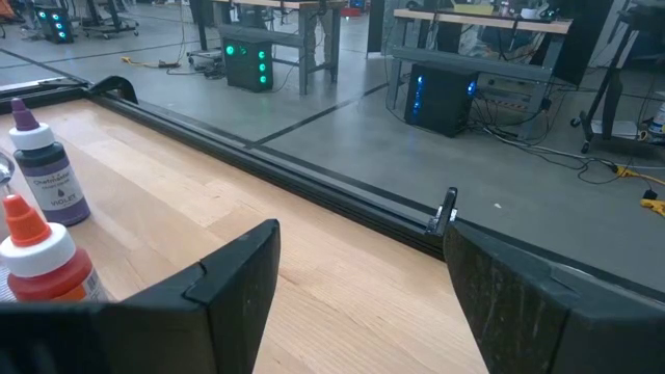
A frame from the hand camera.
If a cord tied at the lens exactly reached the purple bottle @ column 40, row 155, would it be too short for the small bottle @ column 49, row 264?
No.

If I tell someone to run a cable straight from the camera to one object, which needs more cable, the small bottle @ column 49, row 264 or the purple bottle @ column 40, row 155?
The purple bottle.

